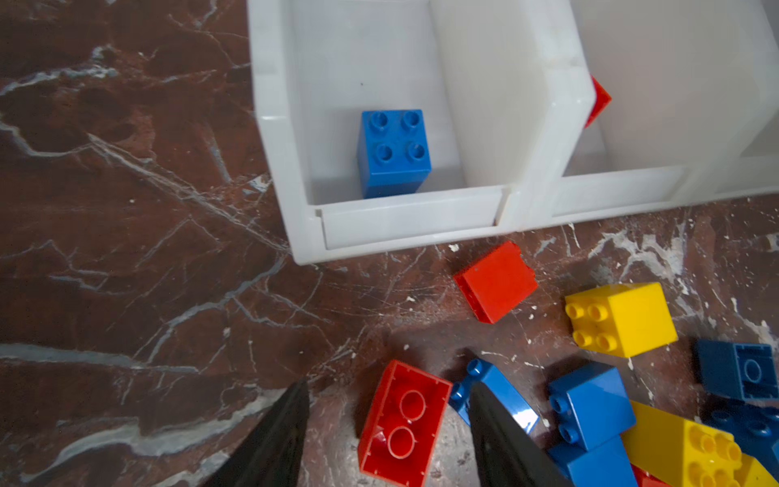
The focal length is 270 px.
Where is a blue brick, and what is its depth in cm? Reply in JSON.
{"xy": [588, 396], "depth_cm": 15.9}
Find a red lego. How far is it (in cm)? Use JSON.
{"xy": [496, 283], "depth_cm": 16.1}
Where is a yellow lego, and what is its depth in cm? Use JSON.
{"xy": [620, 317], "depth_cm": 15.4}
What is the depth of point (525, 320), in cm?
17.7
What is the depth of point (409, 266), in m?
0.170
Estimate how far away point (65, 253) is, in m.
0.139
